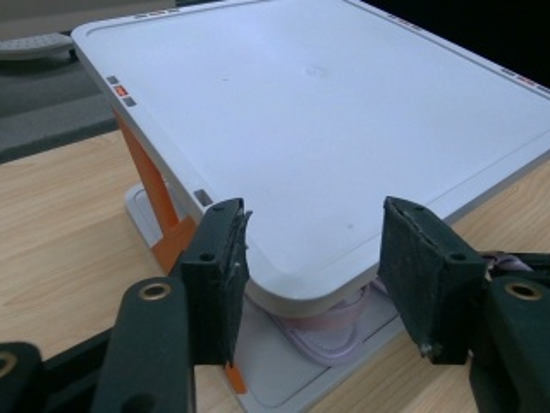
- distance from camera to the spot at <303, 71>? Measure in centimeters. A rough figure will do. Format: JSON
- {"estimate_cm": 24}
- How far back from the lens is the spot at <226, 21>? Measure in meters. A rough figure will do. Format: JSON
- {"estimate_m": 0.29}
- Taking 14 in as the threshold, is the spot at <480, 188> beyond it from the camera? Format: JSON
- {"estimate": false}
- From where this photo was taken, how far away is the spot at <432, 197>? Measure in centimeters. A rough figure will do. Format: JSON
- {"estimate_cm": 17}
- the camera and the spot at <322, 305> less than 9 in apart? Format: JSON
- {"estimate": true}
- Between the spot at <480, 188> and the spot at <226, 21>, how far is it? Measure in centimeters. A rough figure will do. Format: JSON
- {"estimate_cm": 22}
